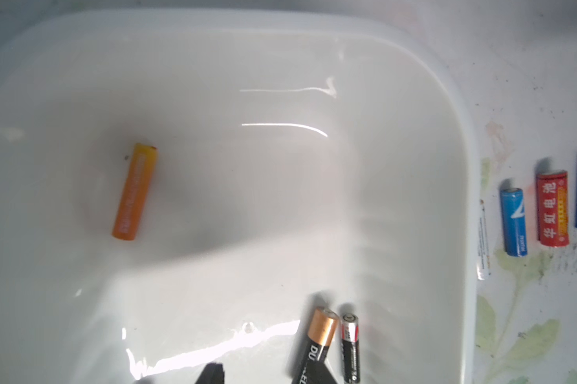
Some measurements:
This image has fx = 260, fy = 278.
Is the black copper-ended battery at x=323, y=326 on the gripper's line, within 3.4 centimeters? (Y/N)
N.

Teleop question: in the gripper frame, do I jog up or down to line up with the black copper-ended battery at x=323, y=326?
Down.

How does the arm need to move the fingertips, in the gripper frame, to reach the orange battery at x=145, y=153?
Left by 5.7 centimeters, then up by 5.6 centimeters, then forward by 6.1 centimeters.

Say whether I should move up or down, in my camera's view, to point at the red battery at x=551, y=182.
Up.

